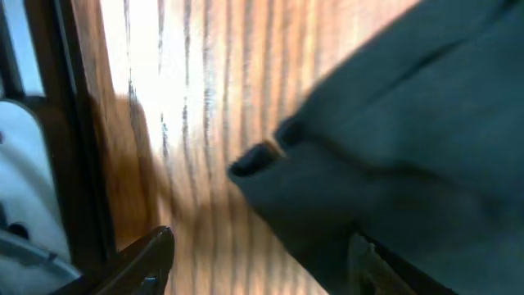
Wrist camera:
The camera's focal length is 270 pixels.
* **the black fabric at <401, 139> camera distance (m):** 0.09
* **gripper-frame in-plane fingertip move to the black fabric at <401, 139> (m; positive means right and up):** [+0.05, +0.04]
